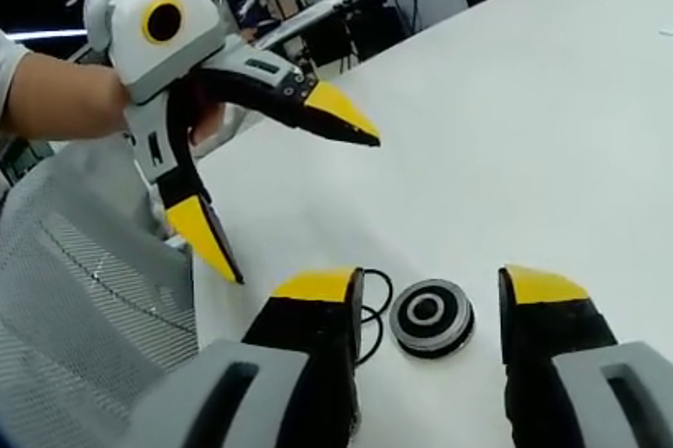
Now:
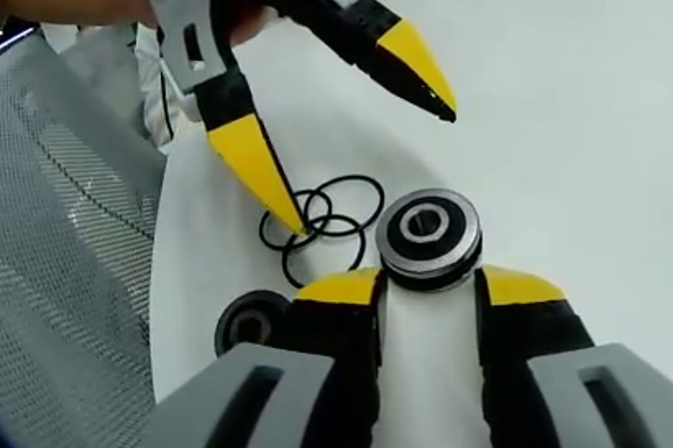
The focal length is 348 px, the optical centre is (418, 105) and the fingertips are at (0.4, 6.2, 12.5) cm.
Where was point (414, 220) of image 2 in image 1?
[417, 307]
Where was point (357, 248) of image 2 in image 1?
[377, 331]
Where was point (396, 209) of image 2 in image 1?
[403, 299]
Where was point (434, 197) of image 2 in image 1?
[432, 287]
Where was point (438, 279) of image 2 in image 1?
[441, 350]
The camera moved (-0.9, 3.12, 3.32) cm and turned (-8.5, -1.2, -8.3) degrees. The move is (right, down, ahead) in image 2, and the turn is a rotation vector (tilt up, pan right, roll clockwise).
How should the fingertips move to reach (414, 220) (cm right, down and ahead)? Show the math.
In image 1: (417, 307)
Lens distortion: too large to triangulate
Depth ≈ 13.3 cm
Right of the camera ≈ -0.2 cm
Down from the camera ≈ 4.6 cm
From the fingertips = (right, down, depth) - fingertips = (-0.2, 4.6, 13.3) - (0.4, 6.2, 12.5) = (-0.6, -1.6, 0.8) cm
Between the fingers? maybe
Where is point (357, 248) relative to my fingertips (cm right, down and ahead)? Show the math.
In image 1: (377, 331)
Lens distortion: too large to triangulate
Depth ≈ 14.9 cm
Right of the camera ≈ -2.8 cm
Down from the camera ≈ 6.6 cm
From the fingertips = (right, down, depth) - fingertips = (-2.8, 6.6, 14.9) - (0.4, 6.2, 12.5) = (-3.2, 0.4, 2.4) cm
Between the fingers? no
